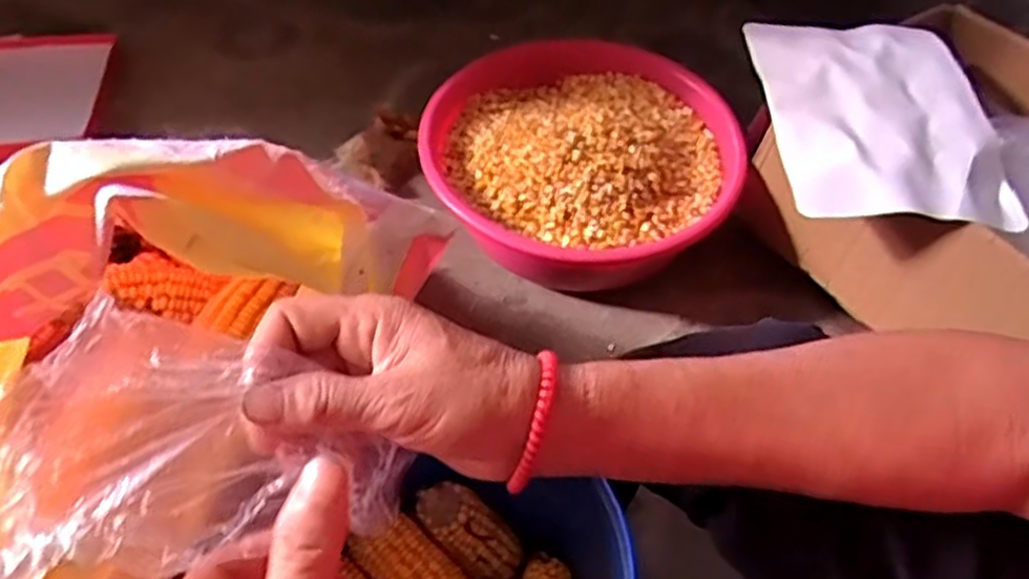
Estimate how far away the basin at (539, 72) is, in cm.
93.9
